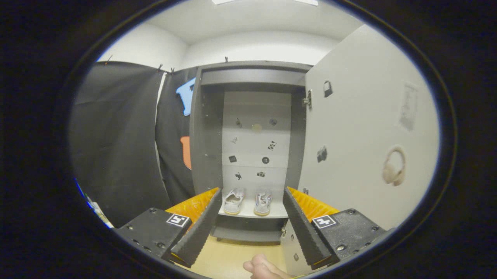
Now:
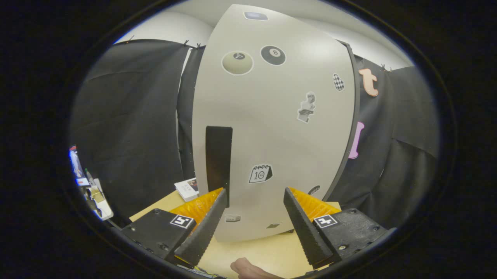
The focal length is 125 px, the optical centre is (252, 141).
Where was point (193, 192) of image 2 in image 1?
hidden
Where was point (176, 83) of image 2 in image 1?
[153, 113]
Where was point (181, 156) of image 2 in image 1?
[165, 184]
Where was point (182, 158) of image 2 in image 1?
[166, 186]
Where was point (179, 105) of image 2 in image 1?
[157, 135]
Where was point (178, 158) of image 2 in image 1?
[162, 186]
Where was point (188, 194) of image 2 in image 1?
hidden
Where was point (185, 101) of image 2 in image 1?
[162, 132]
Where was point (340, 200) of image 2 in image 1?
hidden
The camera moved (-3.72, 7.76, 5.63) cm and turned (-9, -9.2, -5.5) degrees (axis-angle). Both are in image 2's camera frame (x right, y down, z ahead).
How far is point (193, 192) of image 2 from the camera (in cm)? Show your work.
Same point in image 1: hidden, so can't triangulate
Depth ≈ 56.1 cm
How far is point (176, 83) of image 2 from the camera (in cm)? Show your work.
Same point in image 1: (153, 113)
Lens distortion: too large to triangulate
Depth ≈ 74.6 cm
